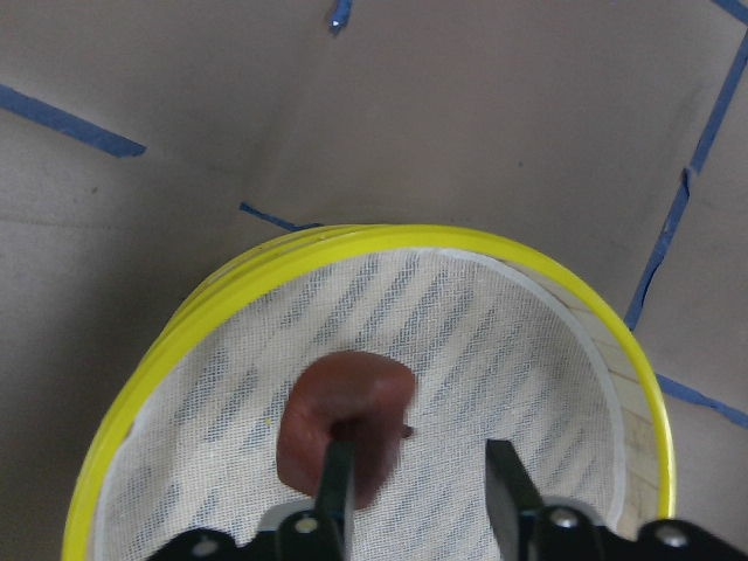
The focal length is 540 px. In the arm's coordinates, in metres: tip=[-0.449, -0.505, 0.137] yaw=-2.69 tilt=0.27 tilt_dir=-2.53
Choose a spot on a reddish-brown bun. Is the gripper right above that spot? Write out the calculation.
Reddish-brown bun: pixel (350, 394)
Going straight down, the gripper lands at: (399, 453)
Error right in the picture ≈ -0.016 m
Error up in the picture ≈ 0.021 m
Picture right, in the arm's axes = (cos(yaw), sin(yaw)) = (cos(-2.69), sin(-2.69)) = (-0.900, -0.436)
Picture up, in the arm's axes = (-sin(yaw), cos(yaw)) = (0.436, -0.900)
Move = error right * picture right + error up * picture up = -0.016 * (-0.900, -0.436) + 0.021 * (0.436, -0.900) = (0.024, -0.012) m
Goal = tip + move = (-0.449, -0.505) + (0.024, -0.012) = (-0.425, -0.517) m
Distance to move = sqrt(0.024^2 + (-0.012)^2) = 0.027 m
Lined up (within 0.02 m)? 0.027 >= 0.02, so no
